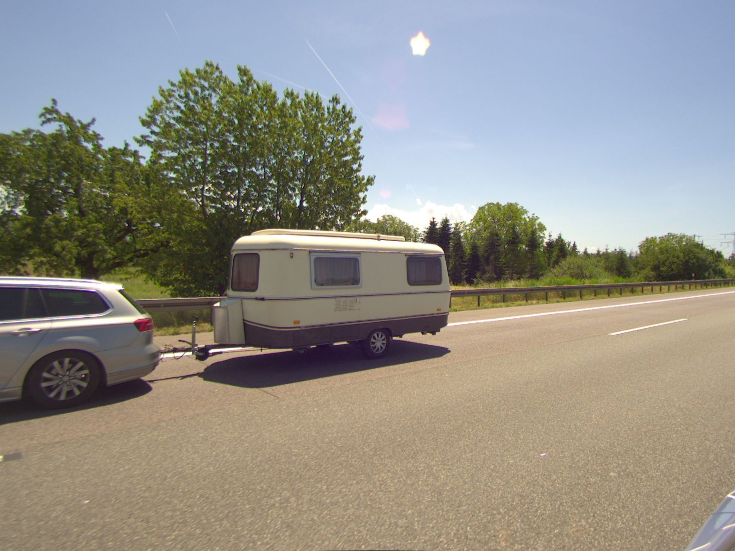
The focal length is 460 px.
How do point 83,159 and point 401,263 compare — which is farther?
point 83,159

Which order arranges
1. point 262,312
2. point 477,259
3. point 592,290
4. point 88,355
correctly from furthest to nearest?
point 477,259
point 592,290
point 262,312
point 88,355

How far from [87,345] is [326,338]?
3.21 m

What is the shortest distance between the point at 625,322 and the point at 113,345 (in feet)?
43.2

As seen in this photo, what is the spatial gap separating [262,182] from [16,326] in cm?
1414

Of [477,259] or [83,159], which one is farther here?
[477,259]

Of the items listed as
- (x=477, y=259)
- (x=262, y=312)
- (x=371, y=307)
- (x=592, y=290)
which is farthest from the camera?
(x=477, y=259)

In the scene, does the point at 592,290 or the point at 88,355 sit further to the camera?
the point at 592,290

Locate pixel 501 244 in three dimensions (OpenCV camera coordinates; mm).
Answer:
(16808, -3766, 56770)

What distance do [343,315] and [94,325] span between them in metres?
3.48

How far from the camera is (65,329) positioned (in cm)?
508

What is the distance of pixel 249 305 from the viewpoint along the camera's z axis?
7.38 metres

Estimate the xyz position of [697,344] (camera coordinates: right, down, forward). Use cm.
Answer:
(678, 136, 926)

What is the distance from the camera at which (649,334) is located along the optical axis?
1059 centimetres

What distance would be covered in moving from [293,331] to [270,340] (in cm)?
41

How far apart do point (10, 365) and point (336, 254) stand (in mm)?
4225

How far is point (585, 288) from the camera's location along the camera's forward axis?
26.0 meters

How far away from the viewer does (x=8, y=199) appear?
1754 centimetres

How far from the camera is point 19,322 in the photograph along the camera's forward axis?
16.1 feet

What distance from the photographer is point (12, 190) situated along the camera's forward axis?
17477 millimetres

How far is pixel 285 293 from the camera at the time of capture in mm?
7221

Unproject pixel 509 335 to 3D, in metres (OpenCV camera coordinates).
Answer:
(3.30, 1.35, 10.53)

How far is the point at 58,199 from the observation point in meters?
17.5
